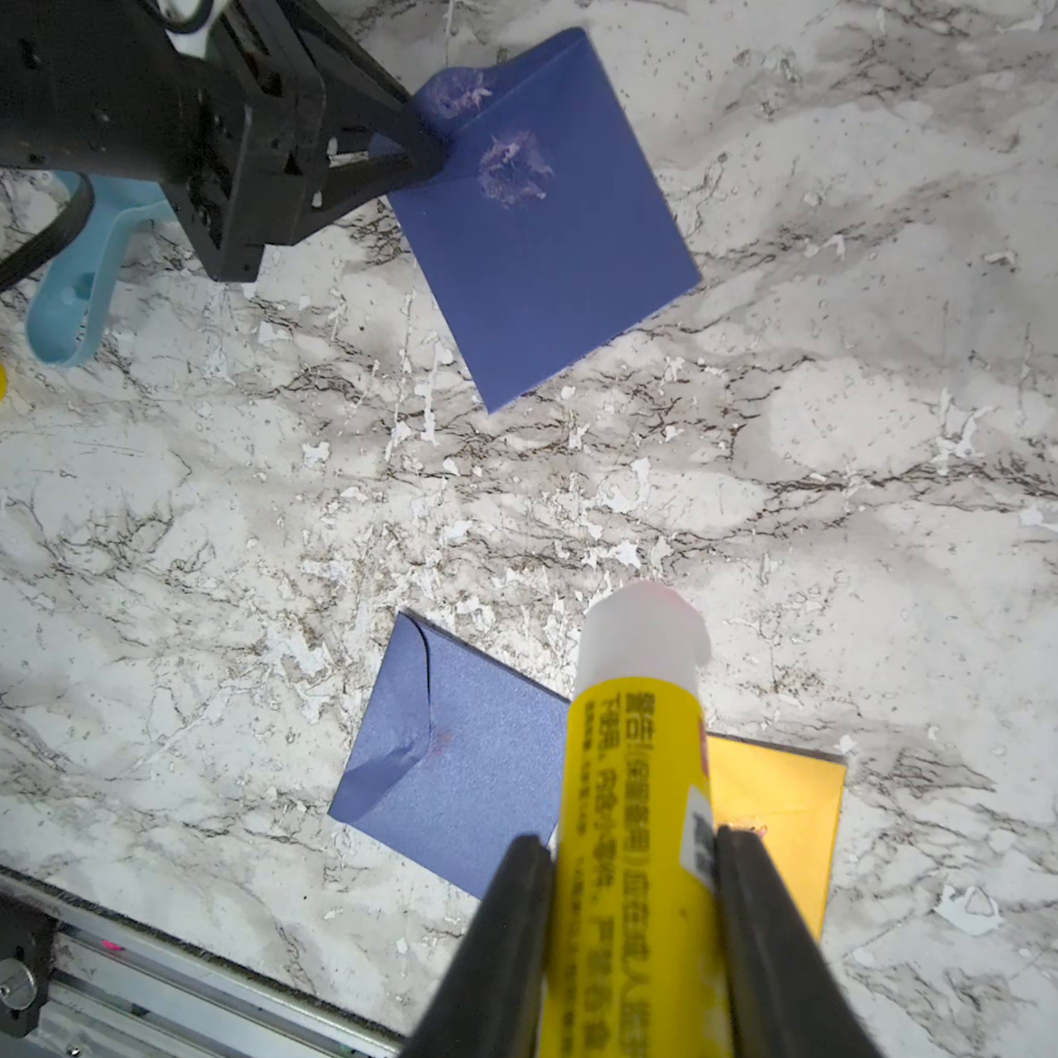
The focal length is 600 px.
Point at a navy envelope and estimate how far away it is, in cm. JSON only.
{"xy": [450, 783], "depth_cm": 29.7}
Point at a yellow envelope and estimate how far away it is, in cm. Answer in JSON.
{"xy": [771, 790], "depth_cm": 26.6}
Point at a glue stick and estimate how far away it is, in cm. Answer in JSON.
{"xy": [635, 1002], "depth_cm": 6.1}
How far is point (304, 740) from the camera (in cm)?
31.4
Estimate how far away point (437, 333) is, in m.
0.28
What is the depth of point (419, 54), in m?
0.27
